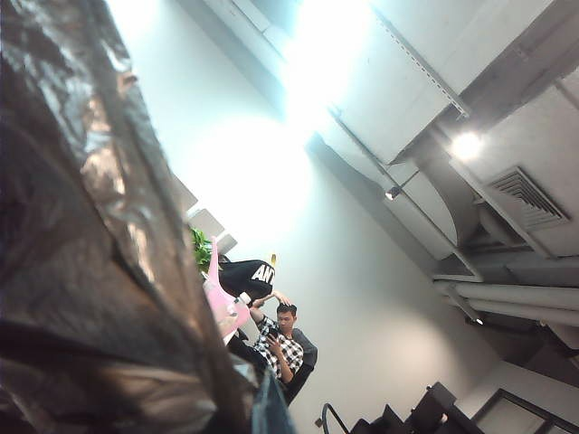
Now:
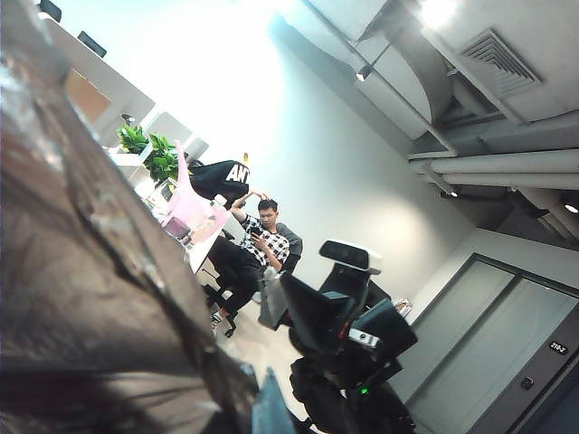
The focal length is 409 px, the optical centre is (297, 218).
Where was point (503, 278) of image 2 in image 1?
[532, 421]
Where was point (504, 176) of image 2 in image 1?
[533, 309]
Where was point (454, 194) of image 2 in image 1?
[479, 321]
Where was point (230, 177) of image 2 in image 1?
[255, 276]
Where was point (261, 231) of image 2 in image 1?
[277, 335]
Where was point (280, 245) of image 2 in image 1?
[294, 352]
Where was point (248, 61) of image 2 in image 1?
[285, 171]
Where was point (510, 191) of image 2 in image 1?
[539, 325]
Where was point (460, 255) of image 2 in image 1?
[485, 389]
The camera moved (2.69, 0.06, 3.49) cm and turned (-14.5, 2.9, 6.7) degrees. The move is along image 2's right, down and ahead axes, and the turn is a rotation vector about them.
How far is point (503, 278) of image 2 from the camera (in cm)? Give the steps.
Match in image 1: (532, 421)
Lens distortion: small
Corrected for the turn = (532, 421) rotated by (14.5, -2.9, -6.7) degrees = (503, 277)
Disparity in y = 277 - 278 = -1 px, too small to triangulate
Depth by eye ≈ 488.9 cm
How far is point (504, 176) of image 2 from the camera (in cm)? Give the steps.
Match in image 1: (533, 309)
Lens distortion: small
Corrected for the turn = (533, 309) rotated by (14.5, -2.9, -6.7) degrees = (506, 178)
Disparity in x = 506 - 504 = 2 px, too small to triangulate
Depth by eye ≈ 398.5 cm
